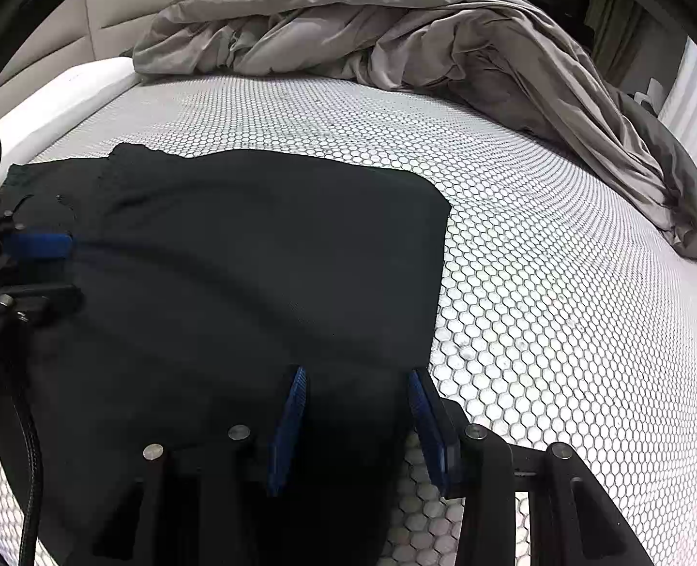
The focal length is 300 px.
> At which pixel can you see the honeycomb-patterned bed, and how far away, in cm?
x=561, y=284, 20 cm
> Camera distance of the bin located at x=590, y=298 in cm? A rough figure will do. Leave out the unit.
not in frame
